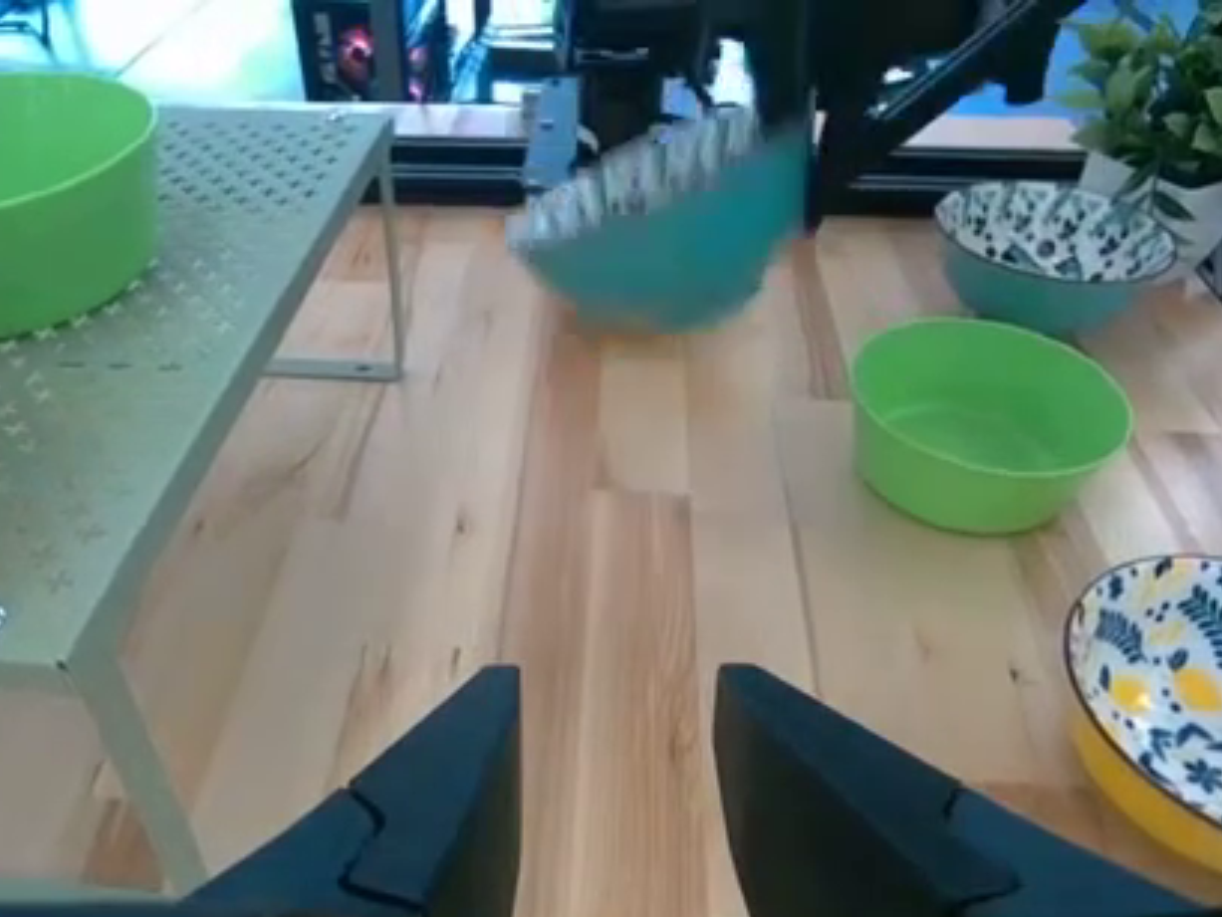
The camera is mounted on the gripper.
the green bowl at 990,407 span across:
0.114 metres
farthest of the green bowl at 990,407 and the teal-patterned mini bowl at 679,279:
the green bowl
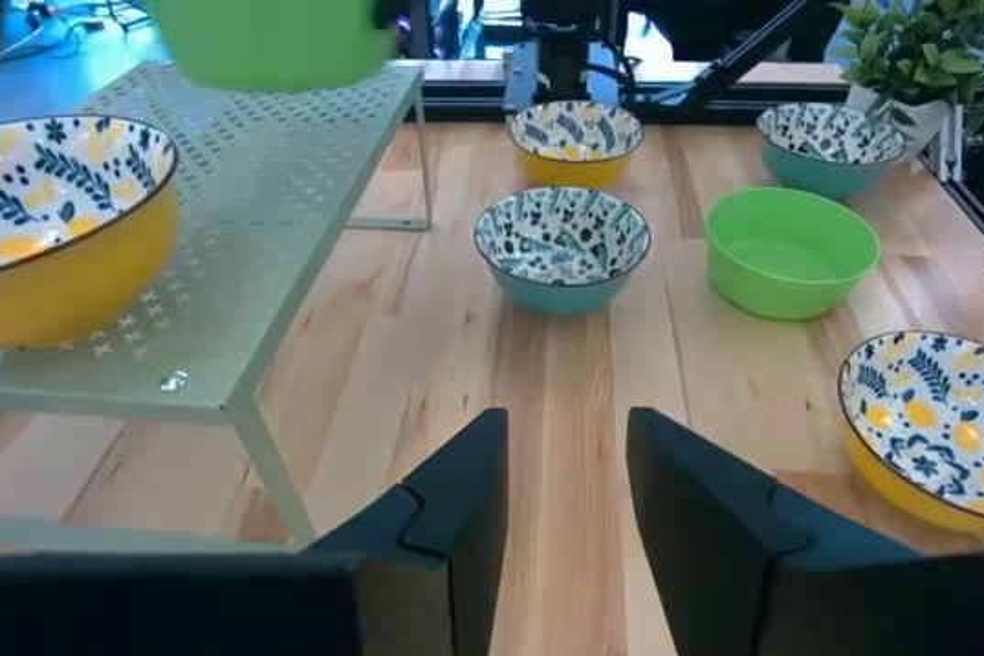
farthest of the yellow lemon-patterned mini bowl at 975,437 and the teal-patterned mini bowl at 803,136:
the teal-patterned mini bowl
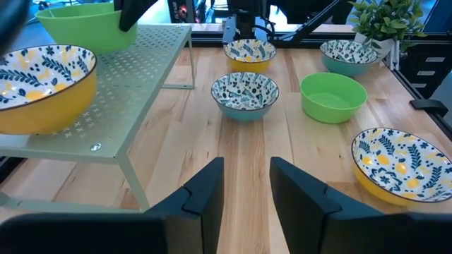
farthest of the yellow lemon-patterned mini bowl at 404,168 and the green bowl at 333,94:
the green bowl
